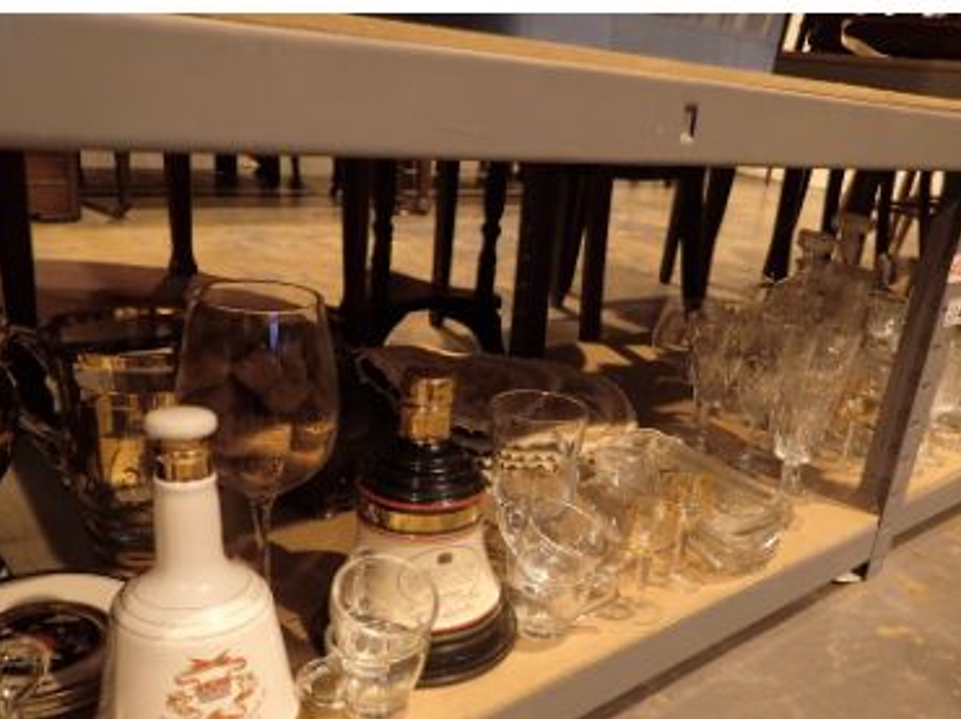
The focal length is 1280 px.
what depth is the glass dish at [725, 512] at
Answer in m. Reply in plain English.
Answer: Along the camera's viewing axis, the glass dish at [725, 512] is 1.050 metres out.
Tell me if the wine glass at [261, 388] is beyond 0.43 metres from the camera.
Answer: yes
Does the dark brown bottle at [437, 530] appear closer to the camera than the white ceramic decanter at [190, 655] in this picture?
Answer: no
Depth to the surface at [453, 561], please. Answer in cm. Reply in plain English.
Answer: Along the camera's viewing axis, the surface at [453, 561] is 81.8 centimetres out.
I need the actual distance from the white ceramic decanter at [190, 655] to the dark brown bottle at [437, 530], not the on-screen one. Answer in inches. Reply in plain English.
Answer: The distance separating the white ceramic decanter at [190, 655] and the dark brown bottle at [437, 530] is roughly 7.2 inches.
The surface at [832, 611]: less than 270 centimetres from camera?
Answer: yes
